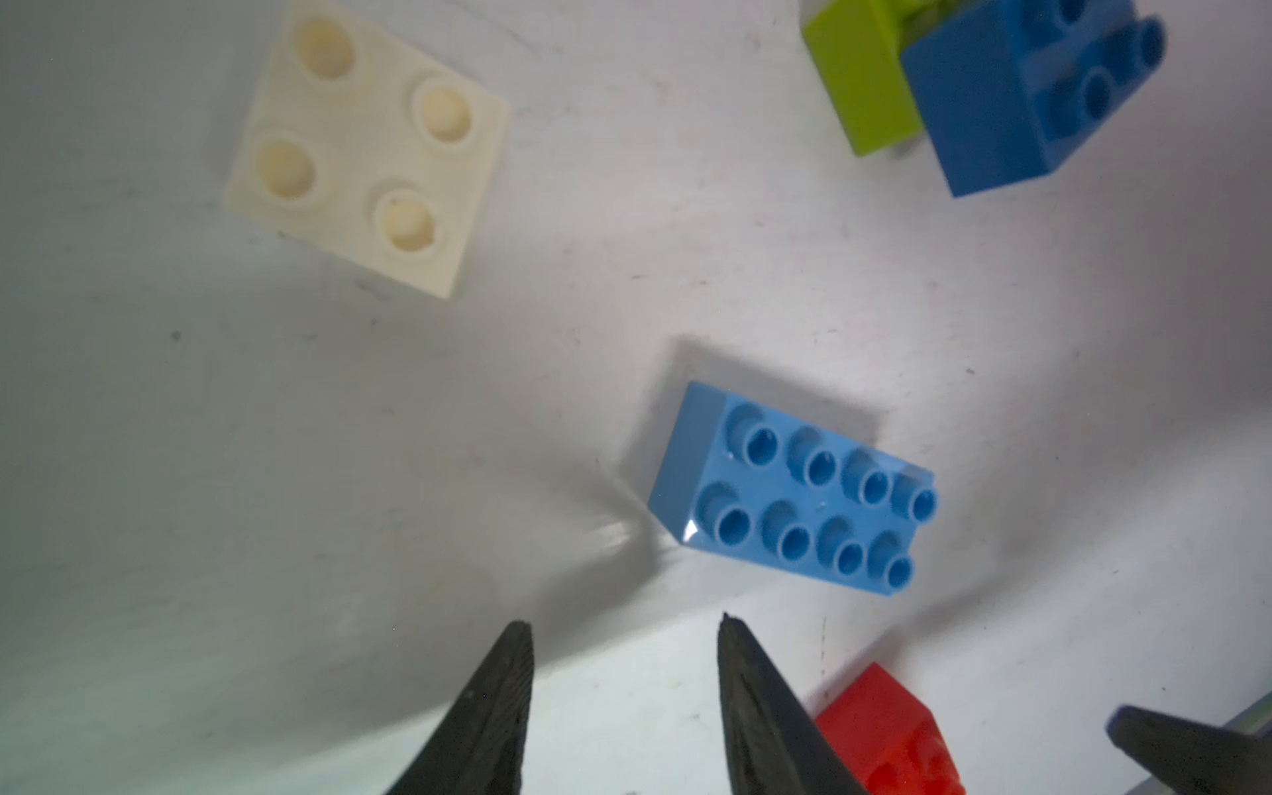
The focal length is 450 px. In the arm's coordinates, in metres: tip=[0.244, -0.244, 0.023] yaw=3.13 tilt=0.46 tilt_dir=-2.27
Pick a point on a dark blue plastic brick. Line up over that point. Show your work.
Dark blue plastic brick: pixel (1033, 95)
Spot straight below the gripper: (611, 603)
Gap right in the image ~ 0.069 m
Gap up in the image ~ 0.101 m
Image right, in the arm's axes = (cos(yaw), sin(yaw)) = (cos(3.13), sin(3.13)) = (-1.000, 0.012)
Image up, in the arm's axes = (-sin(yaw), cos(yaw)) = (-0.012, -1.000)
Move = gap right * image right + gap up * image up = 0.069 * (-1.000, 0.012) + 0.101 * (-0.012, -1.000) = (-0.070, -0.100) m
Goal = tip + move = (0.244, -0.244) + (-0.070, -0.100) = (0.174, -0.344) m
Length of the move = sqrt((-0.070)**2 + (-0.100)**2) = 0.122 m
Already lined up (within 0.02 m)? 0.122 >= 0.02, so no
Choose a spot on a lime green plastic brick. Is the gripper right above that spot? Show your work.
Lime green plastic brick: pixel (859, 75)
Spot straight below the gripper: (611, 603)
Gap right in the image ~ 0.055 m
Gap up in the image ~ 0.115 m
Image right, in the arm's axes = (cos(yaw), sin(yaw)) = (cos(3.13), sin(3.13)) = (-1.000, 0.012)
Image up, in the arm's axes = (-sin(yaw), cos(yaw)) = (-0.012, -1.000)
Move = gap right * image right + gap up * image up = 0.055 * (-1.000, 0.012) + 0.115 * (-0.012, -1.000) = (-0.056, -0.114) m
Goal = tip + move = (0.244, -0.244) + (-0.056, -0.114) = (0.188, -0.358) m
Length of the move = sqrt((-0.056)**2 + (-0.114)**2) = 0.127 m
Lined up (within 0.02 m)? 0.127 >= 0.02, so no
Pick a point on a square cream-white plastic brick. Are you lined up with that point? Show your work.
Square cream-white plastic brick: pixel (369, 148)
Spot straight below the gripper: (611, 603)
Gap right in the image ~ -0.042 m
Gap up in the image ~ 0.088 m
Image right, in the arm's axes = (cos(yaw), sin(yaw)) = (cos(3.13), sin(3.13)) = (-1.000, 0.012)
Image up, in the arm's axes = (-sin(yaw), cos(yaw)) = (-0.012, -1.000)
Move = gap right * image right + gap up * image up = -0.042 * (-1.000, 0.012) + 0.088 * (-0.012, -1.000) = (0.041, -0.089) m
Goal = tip + move = (0.244, -0.244) + (0.041, -0.089) = (0.285, -0.333) m
Length of the move = sqrt(0.041**2 + (-0.089)**2) = 0.098 m
Lined up (within 0.02 m)? 0.098 >= 0.02, so no
